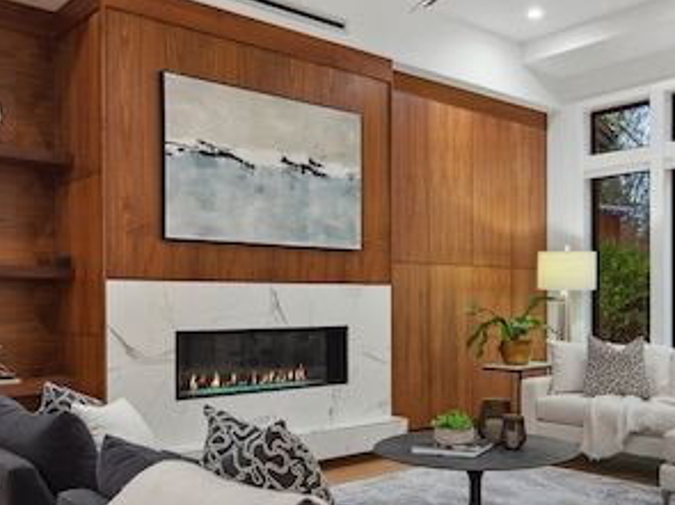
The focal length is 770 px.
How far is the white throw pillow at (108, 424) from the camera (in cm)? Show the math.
Edge pixels: (72, 408), (156, 445)
True span ≈ 35.1 cm
Apparent span = √((156 − 72)² + (445 − 408)²) = 92 px
Depth = focal length × true span ÷ apparent span = 770 × 35.1 ÷ 92 = 293.8 cm
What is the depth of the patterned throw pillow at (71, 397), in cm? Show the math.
Edge pixels: (42, 390), (103, 404)
True span ≈ 23.8 cm
Apparent span = √((103 − 42)² + (404 − 390)²) = 63 px
Depth = focal length × true span ÷ apparent span = 770 × 23.8 ÷ 63 = 290.9 cm
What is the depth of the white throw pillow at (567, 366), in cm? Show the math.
Edge pixels: (567, 341), (567, 393)
True span ≈ 36.9 cm
Apparent span = 393 − 341 = 52 px
Depth = focal length × true span ÷ apparent span = 770 × 36.9 ÷ 52 = 546.4 cm
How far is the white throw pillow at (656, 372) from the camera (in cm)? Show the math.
Edge pixels: (659, 344), (654, 396)
True span ≈ 35.5 cm
Apparent span = √((659 − 654)² + (396 − 344)²) = 52 px
Depth = focal length × true span ÷ apparent span = 770 × 35.5 ÷ 52 = 525.7 cm
